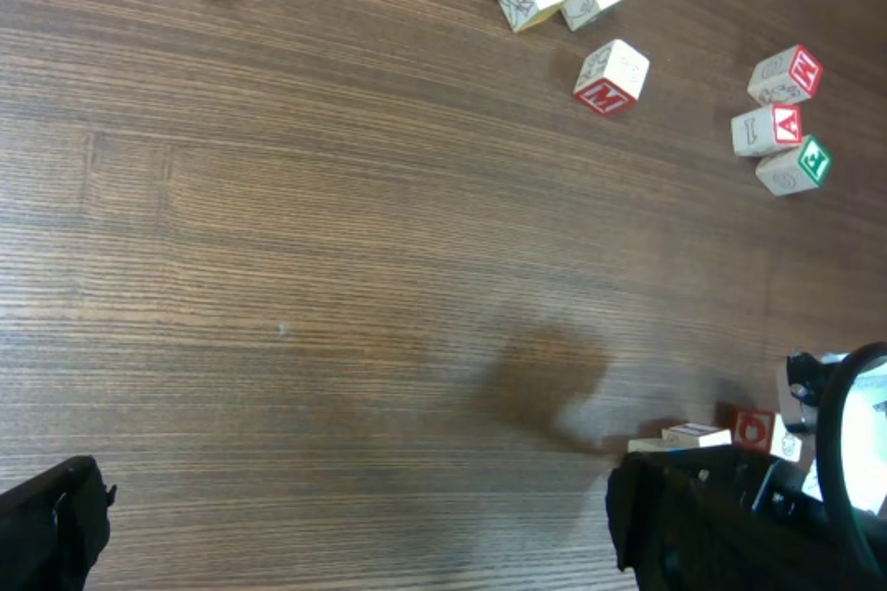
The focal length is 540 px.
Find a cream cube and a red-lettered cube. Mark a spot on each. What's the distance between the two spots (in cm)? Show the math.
Cream cube: at (794, 171), depth ~ 39.8 cm
Red-lettered cube: at (611, 81), depth ~ 33.8 cm
Difference in the image plane ~ 17.2 cm
Depth difference = 39.8 - 33.8 = 6.0 cm
Total distance = sqrt(difference in the image plane**2 + depth difference**2) = sqrt(17.2**2 + 6.0**2) = 18.2 cm
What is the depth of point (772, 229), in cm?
42.1
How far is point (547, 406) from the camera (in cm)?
34.1
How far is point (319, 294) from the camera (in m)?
0.298
